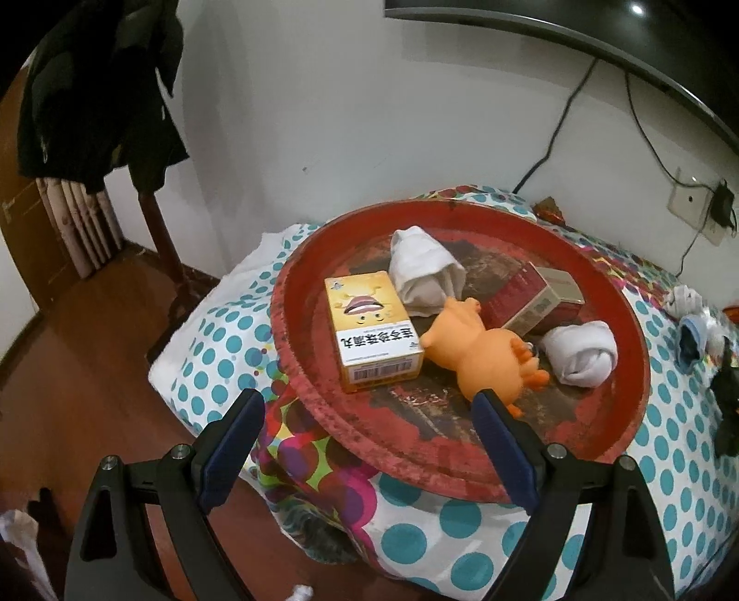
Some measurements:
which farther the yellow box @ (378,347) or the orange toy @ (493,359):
yellow box
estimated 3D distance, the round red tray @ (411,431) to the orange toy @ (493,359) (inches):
2.6
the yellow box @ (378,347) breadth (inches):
2.0
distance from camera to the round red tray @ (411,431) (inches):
6.4
